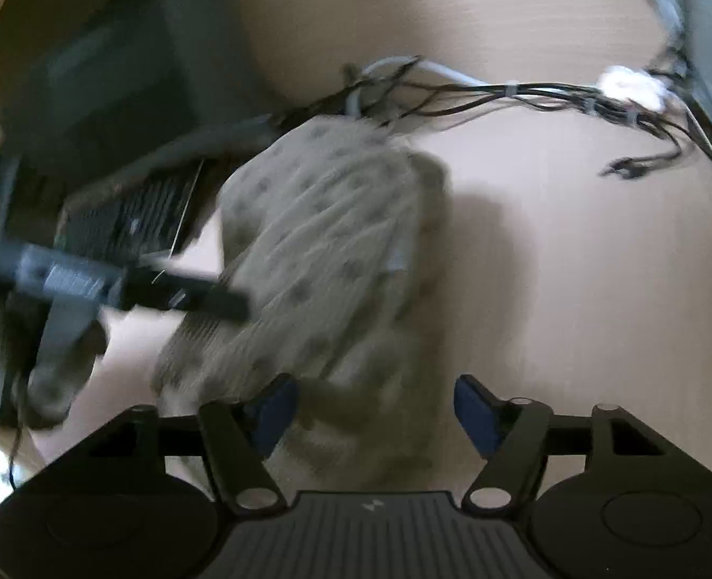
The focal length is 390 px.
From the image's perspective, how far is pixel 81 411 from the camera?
0.32m

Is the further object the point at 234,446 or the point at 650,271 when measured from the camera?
the point at 650,271

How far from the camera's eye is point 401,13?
37.0 centimetres

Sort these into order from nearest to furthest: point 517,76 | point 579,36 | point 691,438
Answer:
point 691,438 < point 579,36 < point 517,76

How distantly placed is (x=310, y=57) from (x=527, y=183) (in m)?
0.33

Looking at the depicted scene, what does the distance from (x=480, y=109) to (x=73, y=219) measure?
26.11 inches

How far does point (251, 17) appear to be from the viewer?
1.381ft

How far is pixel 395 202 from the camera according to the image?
0.19 meters

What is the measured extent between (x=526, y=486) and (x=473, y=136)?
0.37m

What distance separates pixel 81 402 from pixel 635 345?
46.5cm

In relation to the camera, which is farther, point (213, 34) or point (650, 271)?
point (213, 34)

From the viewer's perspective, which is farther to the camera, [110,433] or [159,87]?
[159,87]

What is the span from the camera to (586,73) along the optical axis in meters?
0.34

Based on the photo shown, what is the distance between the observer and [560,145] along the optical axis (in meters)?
0.30

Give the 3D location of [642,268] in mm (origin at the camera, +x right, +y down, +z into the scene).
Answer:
(174, -12, 197)

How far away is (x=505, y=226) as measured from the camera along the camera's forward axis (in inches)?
10.40

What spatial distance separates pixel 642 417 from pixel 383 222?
16.0 cm

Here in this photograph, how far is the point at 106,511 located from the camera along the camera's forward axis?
0.04 metres

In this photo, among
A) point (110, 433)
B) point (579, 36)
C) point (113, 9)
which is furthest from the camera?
point (579, 36)

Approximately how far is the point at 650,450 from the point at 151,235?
47.8cm

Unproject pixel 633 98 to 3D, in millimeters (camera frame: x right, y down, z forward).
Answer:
(256, -179, 272)

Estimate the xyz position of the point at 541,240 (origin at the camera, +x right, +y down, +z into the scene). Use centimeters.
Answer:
(12.3, -3.2, 24.3)

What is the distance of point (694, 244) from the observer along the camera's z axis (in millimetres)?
188
